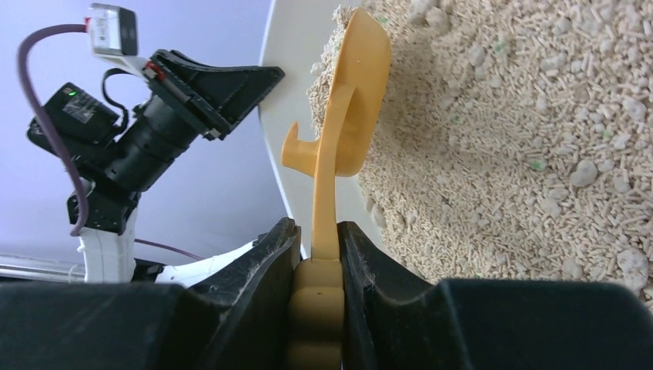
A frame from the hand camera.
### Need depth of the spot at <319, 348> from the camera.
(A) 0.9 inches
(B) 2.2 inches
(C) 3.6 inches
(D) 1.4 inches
C

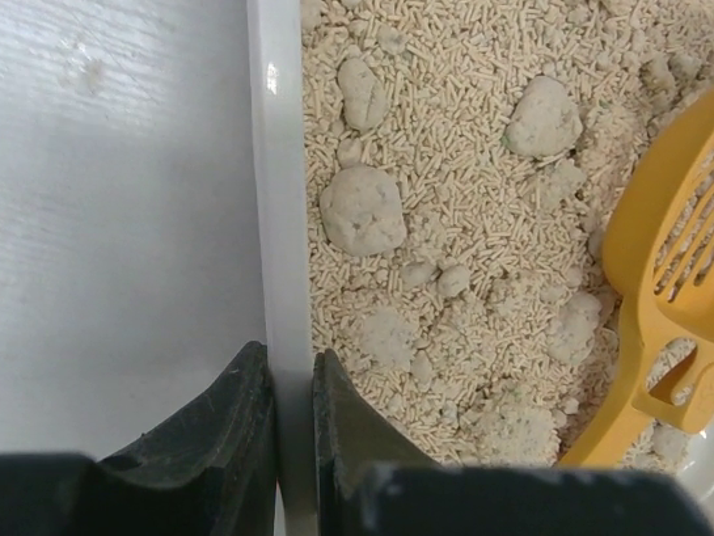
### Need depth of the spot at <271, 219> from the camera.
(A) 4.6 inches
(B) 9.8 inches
A

